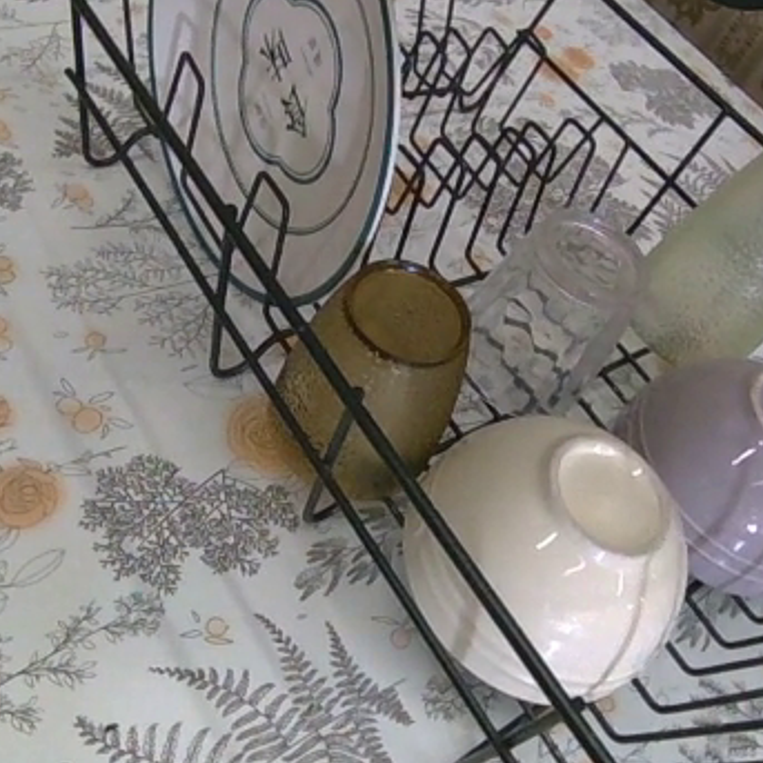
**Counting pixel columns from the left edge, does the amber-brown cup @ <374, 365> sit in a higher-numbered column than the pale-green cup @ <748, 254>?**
no

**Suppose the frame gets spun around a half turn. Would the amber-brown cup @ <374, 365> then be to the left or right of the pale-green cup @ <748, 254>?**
right

